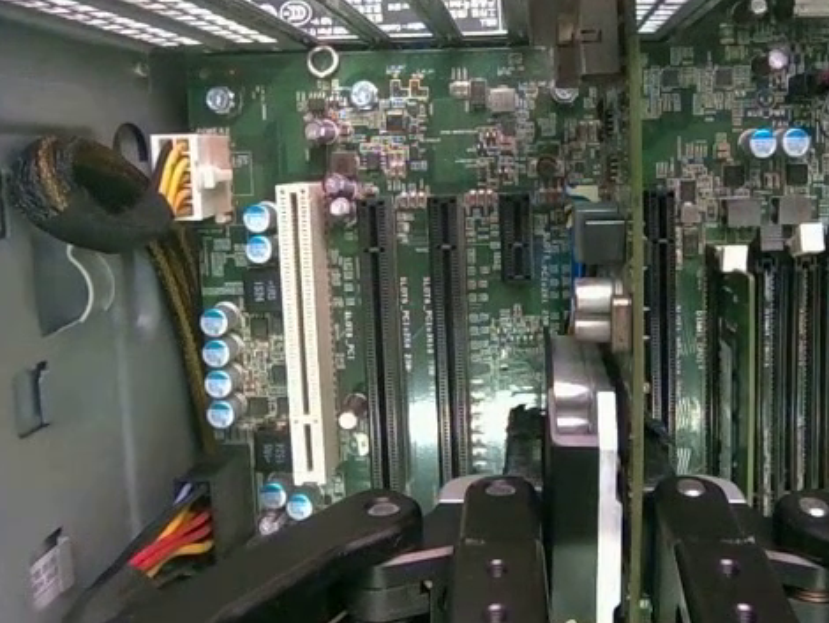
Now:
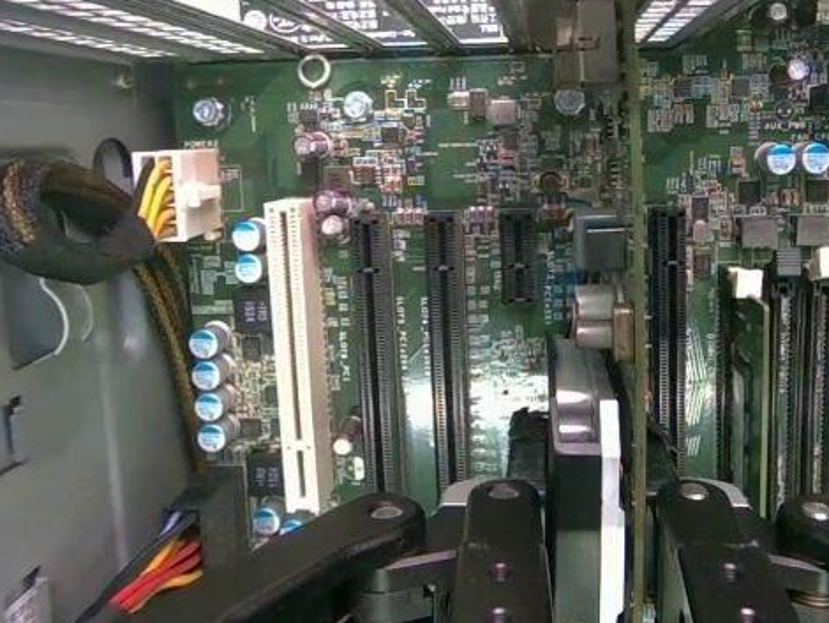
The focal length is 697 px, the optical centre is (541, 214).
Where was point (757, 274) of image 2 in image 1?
[742, 249]
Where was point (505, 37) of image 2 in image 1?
[504, 30]
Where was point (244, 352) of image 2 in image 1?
[252, 331]
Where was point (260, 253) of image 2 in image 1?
[269, 234]
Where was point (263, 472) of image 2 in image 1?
[270, 448]
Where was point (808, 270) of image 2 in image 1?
[790, 247]
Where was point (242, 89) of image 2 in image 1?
[253, 79]
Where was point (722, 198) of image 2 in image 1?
[708, 181]
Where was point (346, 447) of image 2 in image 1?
[352, 420]
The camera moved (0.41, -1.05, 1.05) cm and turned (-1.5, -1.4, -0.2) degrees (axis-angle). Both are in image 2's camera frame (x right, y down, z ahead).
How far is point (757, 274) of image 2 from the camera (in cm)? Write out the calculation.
Match in image 1: (742, 249)
Lens distortion: small
With the camera's turn undone = (742, 249) rotated by (1.5, 1.4, 0.2) degrees = (760, 232)
Shift in y = 232 - 274 = -42 px
Pixels from centre = 232 - 214 = 18 px
Depth = (focal length * move down - pixels from centre * move ahead) / shift = (697 * (-1.05) - 18 * 1.05) / (-42) = (-731.85 - 18.9) / (-42) = -750.75 / (-42) = 17.9 cm
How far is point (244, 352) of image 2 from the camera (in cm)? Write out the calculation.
Match in image 1: (252, 331)
Lens distortion: small
With the camera's turn undone = (252, 331) rotated by (1.5, 1.4, 0.2) degrees = (273, 310)
Shift in y = 310 - 352 = -42 px
Pixels from centre = 310 - 214 = 96 px
Depth = (focal length * move down - pixels from centre * move ahead) / shift = (697 * (-1.05) - 96 * 1.05) / (-42) = (-731.85 - 100.8) / (-42) = -832.65 / (-42) = 19.8 cm
